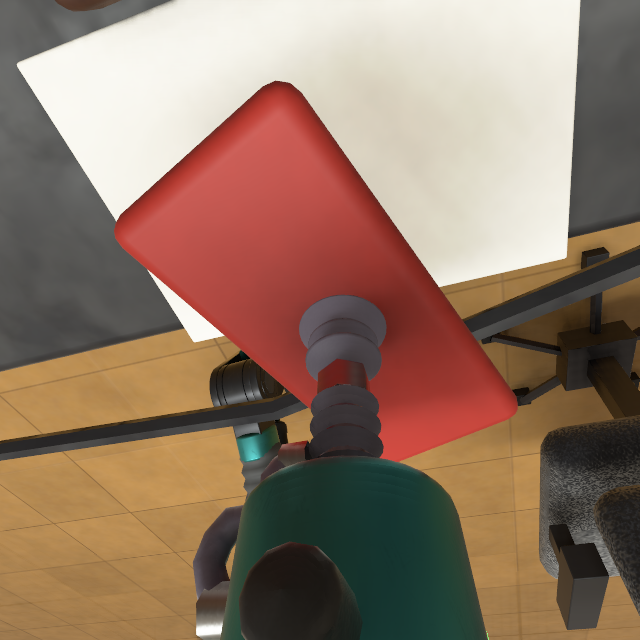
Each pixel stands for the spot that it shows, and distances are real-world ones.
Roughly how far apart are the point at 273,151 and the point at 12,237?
20.8 cm

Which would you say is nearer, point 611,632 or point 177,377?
point 177,377

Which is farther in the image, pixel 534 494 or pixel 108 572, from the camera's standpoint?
pixel 108 572

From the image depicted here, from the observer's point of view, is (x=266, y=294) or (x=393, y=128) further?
(x=393, y=128)

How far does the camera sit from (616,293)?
1132 mm

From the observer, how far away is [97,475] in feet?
5.665

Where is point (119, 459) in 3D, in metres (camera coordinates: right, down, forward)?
(-0.763, 0.531, 1.654)

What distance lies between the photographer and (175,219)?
104 millimetres

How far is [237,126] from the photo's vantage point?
0.302ft

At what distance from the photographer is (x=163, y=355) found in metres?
1.308

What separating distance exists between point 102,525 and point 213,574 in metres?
2.320

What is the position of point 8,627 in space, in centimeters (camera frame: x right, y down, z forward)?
(-208.2, 205.5, 290.6)

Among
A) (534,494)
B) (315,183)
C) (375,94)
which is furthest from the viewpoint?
(534,494)

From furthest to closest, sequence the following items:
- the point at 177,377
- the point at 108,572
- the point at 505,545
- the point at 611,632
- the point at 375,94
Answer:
the point at 611,632
the point at 108,572
the point at 505,545
the point at 177,377
the point at 375,94

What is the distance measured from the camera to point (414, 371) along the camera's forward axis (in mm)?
135

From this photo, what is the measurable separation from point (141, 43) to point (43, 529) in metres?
2.464

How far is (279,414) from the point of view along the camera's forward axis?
30.1cm

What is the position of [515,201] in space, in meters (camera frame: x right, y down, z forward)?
(0.095, -0.057, 0.211)

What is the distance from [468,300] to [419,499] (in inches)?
45.56

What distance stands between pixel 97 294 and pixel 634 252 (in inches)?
11.59

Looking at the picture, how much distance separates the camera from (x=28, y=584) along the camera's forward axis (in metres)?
2.437

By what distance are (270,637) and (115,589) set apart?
10.033 ft

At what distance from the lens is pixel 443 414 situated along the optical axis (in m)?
0.147
